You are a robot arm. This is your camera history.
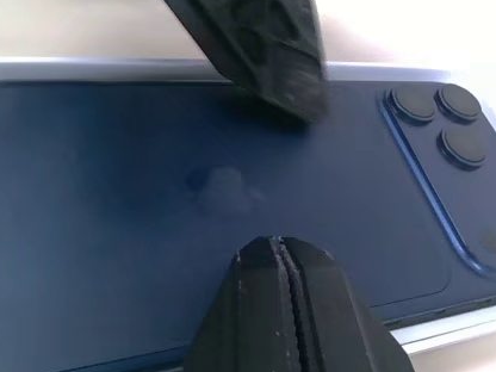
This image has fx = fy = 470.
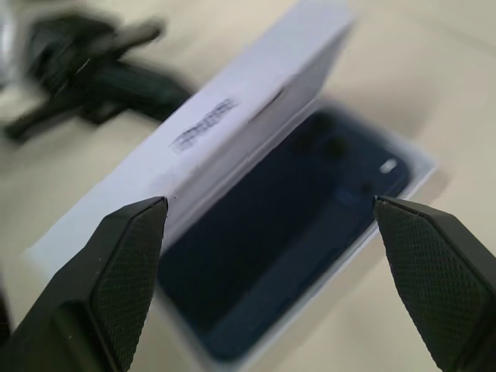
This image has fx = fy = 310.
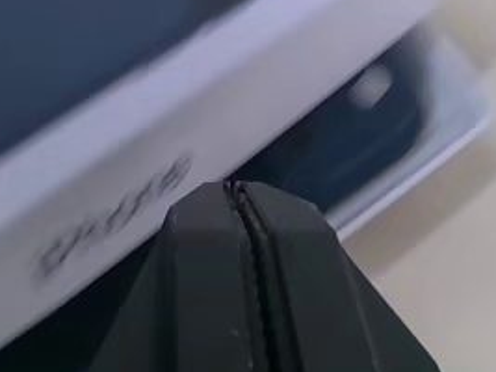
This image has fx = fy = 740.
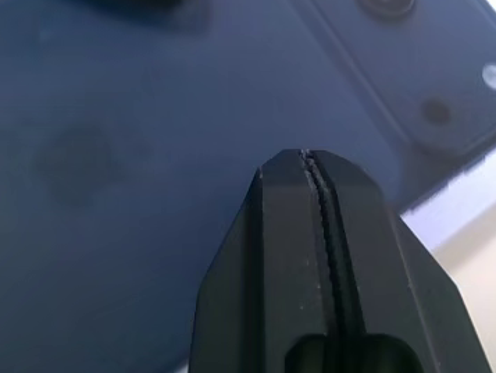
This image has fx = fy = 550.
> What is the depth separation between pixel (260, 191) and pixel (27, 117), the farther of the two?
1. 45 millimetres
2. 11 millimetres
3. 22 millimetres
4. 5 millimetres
3. 22 millimetres
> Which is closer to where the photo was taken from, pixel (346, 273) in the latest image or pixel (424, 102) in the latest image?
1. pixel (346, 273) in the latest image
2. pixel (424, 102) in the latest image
1. pixel (346, 273) in the latest image
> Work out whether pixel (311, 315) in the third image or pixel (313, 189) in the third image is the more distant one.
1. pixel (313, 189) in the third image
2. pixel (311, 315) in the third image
1. pixel (313, 189) in the third image
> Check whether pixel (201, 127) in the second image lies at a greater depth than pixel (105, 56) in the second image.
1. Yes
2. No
2. No
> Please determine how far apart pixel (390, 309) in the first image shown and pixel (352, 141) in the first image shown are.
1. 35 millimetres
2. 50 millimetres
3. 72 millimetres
2. 50 millimetres
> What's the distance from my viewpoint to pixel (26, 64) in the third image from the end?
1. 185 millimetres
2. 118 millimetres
1. 185 millimetres
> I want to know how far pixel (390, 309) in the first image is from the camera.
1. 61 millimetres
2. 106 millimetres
2. 106 millimetres
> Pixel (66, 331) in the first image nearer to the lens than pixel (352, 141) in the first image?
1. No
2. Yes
2. Yes
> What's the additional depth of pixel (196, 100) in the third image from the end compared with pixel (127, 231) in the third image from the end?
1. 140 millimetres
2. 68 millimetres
2. 68 millimetres
